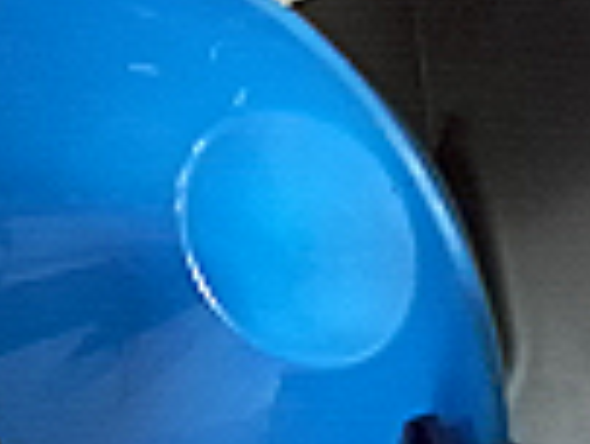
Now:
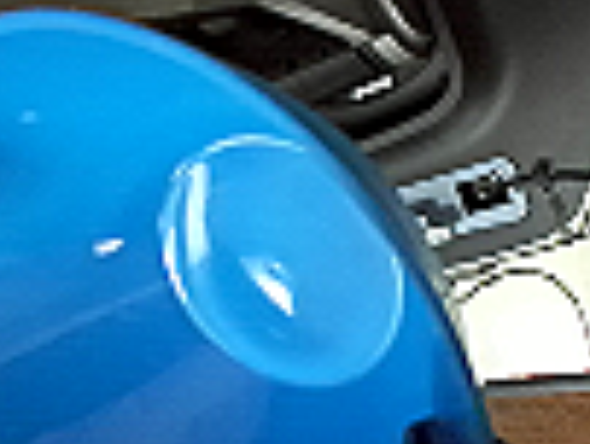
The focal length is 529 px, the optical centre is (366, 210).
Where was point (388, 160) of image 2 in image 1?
hidden
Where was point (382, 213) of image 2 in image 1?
moved
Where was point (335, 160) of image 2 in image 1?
moved
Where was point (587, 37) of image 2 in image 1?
out of view
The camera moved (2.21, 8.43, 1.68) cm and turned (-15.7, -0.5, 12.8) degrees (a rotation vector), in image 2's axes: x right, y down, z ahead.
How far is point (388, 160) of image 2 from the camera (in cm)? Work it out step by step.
Match in image 1: hidden, so can't triangulate
Estimated depth: about 44.8 cm
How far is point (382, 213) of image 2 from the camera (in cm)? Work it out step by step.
Match in image 1: it moved, so can't triangulate
Estimated depth: about 9.8 cm
